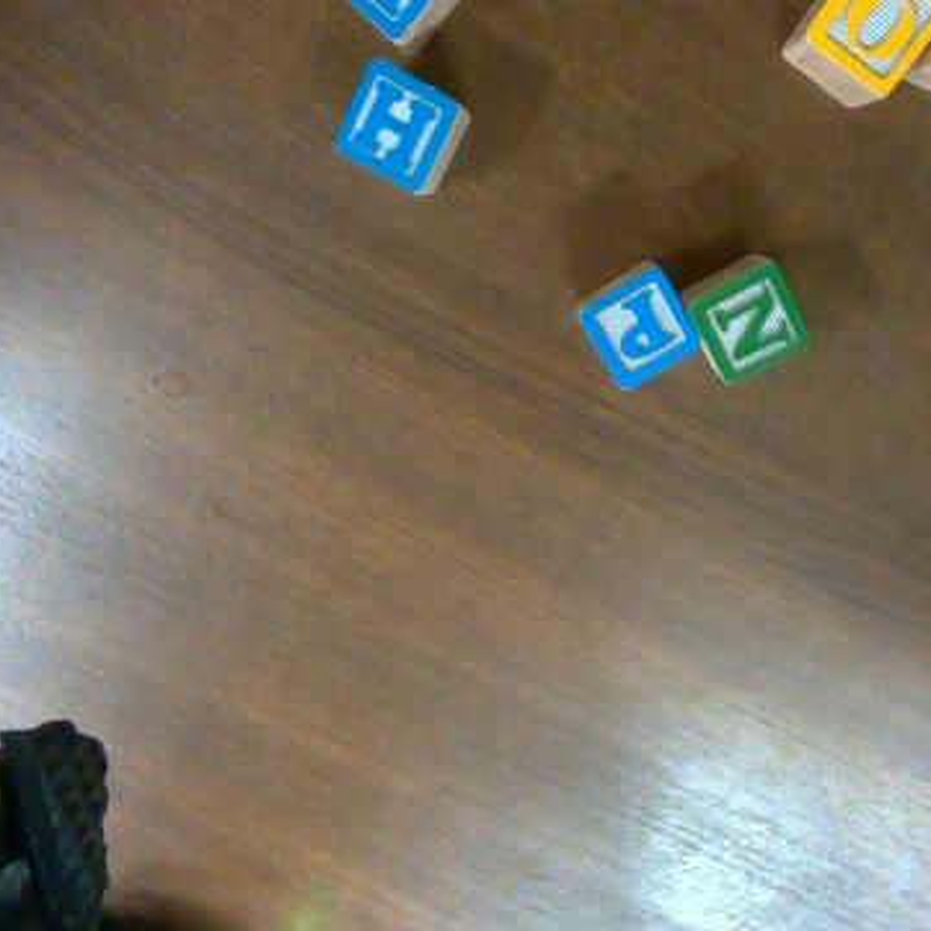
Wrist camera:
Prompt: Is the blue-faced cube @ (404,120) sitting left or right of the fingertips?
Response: The blue-faced cube @ (404,120)? left.

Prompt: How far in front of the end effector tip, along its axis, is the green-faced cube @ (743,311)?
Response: The green-faced cube @ (743,311) is 18.9 centimeters ahead.

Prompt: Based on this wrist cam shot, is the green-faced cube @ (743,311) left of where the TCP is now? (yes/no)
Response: no

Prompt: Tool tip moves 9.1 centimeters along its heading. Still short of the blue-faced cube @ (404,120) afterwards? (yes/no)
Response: yes

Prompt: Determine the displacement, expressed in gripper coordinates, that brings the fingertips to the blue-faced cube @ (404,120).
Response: It's 3.4 centimeters to the left, 5.5 centimeters up and 20.4 centimeters forward.

